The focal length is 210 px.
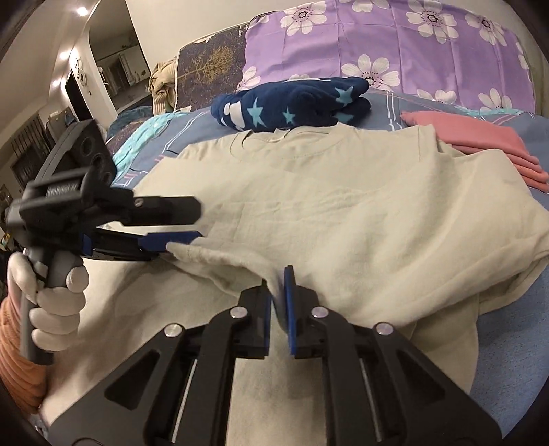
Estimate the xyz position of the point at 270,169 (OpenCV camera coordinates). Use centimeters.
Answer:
(-0.5, -5.3, 23.4)

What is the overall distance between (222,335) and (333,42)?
97.8cm

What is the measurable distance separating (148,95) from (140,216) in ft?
11.636

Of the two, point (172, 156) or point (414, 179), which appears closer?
point (414, 179)

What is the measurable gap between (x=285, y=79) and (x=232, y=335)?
0.954m

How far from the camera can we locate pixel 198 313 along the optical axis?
132 millimetres

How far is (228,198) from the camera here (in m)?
0.220

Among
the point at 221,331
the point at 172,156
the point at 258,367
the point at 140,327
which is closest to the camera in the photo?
the point at 221,331

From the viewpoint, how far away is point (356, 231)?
14.1 centimetres

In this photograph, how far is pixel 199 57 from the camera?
3.002ft

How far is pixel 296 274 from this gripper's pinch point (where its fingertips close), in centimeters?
1.6

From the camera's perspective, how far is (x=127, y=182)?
481mm

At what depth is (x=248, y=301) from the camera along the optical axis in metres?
0.093

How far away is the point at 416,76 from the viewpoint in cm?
52.1

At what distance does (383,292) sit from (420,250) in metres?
0.037

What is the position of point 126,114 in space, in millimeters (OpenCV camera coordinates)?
(-923, -637, 949)

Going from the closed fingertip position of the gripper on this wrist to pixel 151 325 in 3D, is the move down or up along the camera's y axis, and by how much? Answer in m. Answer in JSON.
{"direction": "down", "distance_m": 0.049}

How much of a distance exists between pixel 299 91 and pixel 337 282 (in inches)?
10.97

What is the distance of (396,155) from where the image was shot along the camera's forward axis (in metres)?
0.189

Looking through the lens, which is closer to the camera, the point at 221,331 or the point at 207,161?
the point at 221,331

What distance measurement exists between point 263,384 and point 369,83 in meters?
0.880

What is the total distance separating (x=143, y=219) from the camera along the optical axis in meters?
0.113

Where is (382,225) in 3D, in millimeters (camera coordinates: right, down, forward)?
(77, 6, 138)

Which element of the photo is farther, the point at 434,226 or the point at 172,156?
the point at 172,156

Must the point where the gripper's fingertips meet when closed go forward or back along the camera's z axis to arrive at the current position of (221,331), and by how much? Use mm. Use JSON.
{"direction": "back", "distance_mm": 63}

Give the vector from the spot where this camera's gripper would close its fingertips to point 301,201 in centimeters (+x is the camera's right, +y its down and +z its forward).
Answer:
(2.2, -5.0, 5.8)

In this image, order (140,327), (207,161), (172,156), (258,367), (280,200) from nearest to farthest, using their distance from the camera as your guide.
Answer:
(258,367) → (140,327) → (280,200) → (207,161) → (172,156)
